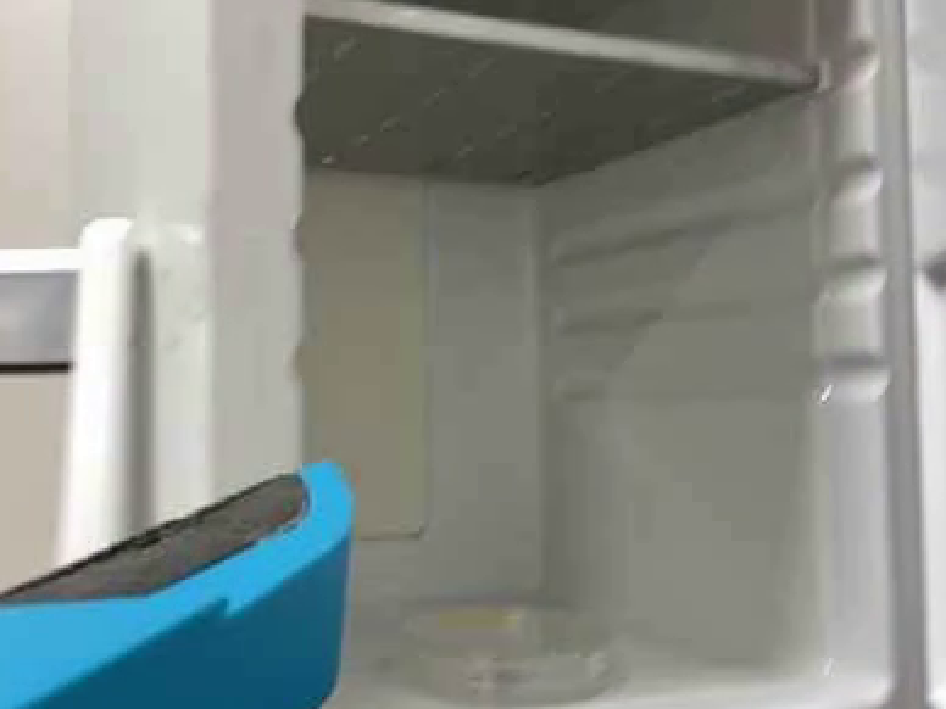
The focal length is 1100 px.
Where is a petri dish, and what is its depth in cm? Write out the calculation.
Location: (471, 651)
Edges: (401, 654), (610, 654)
Size in pixels = 610 - 401 = 209 px
Physical size ~ 9.4 cm
Distance from the camera = focal length * physical size / size in pixels = 1100 * 9.4 / 209 = 49.5 cm
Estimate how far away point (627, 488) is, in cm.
59.7
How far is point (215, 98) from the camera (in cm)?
35.3
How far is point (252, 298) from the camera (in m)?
0.354
